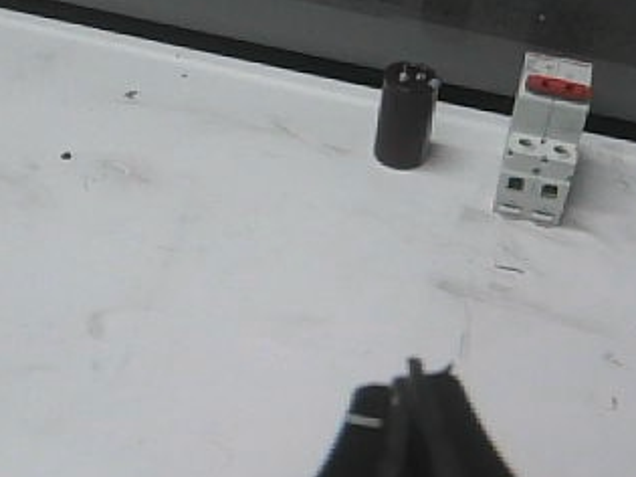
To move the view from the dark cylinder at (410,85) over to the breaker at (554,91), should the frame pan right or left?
right
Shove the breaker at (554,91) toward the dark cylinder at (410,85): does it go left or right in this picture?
left
